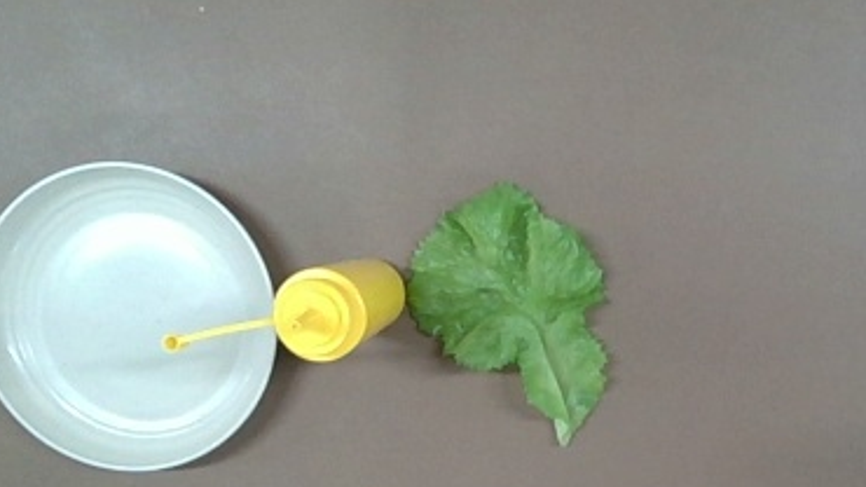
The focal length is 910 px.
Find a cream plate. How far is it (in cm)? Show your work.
Pixel: (108, 258)
Endpoints: (122, 165), (122, 469)
Size in the image = 469 - 165 = 304 px
Actual size: about 19.7 cm
Distance from the camera = focal length * actual size / size in the image = 910 * 19.7 / 304 = 59.0 cm
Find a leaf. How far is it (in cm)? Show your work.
Pixel: (509, 282)
Endpoints: (433, 231), (604, 366)
Size in the image = sqrt((604 - 433)^2 + (366 - 231)^2) = 218 px
Actual size: about 14.0 cm
Distance from the camera = focal length * actual size / size in the image = 910 * 14.0 / 218 = 58.4 cm
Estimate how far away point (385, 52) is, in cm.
57.5
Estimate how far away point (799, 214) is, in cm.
58.7
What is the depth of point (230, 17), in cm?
57.2
